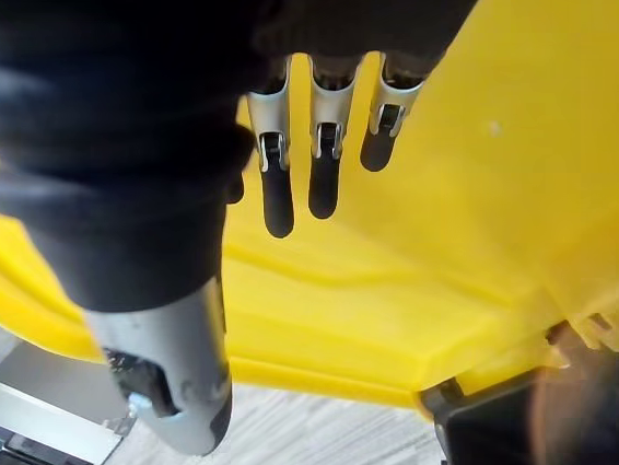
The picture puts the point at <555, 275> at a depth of twenty-three centimetres.
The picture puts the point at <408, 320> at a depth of twenty-six centimetres.
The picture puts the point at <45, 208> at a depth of five centimetres.
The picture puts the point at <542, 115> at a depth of seventeen centimetres.
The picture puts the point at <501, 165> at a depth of nineteen centimetres.
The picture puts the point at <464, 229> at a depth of twenty-one centimetres.
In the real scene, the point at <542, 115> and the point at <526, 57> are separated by three centimetres, point to point.
